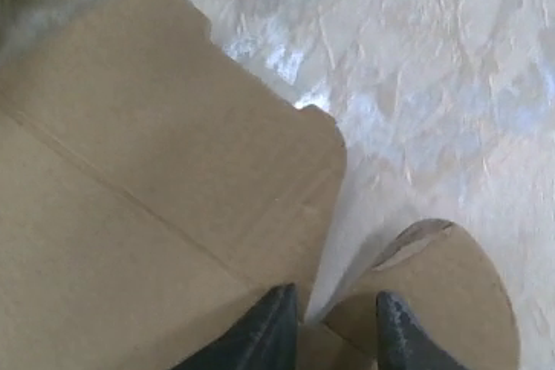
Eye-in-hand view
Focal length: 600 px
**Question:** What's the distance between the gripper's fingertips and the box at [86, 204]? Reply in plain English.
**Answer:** 2.6 in from the fingertips.

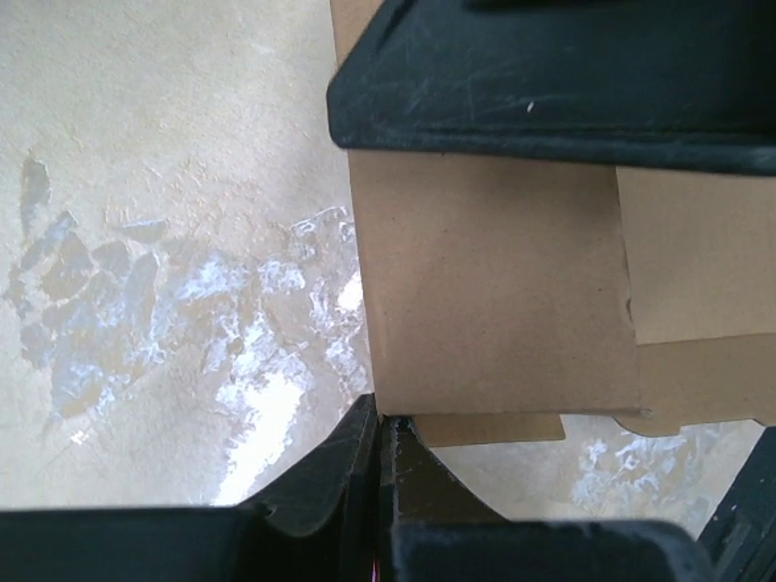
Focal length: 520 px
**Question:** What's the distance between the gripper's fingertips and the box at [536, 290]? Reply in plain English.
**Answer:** 2.3 in from the fingertips.

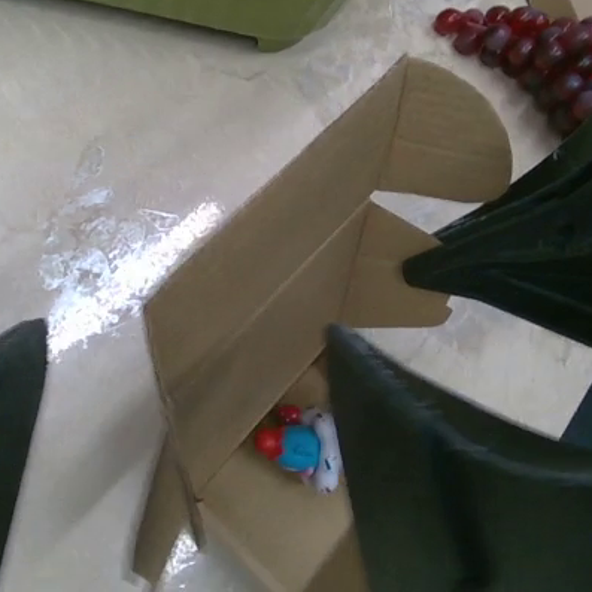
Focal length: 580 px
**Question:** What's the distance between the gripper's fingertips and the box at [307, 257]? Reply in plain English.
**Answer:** 2.3 in from the fingertips.

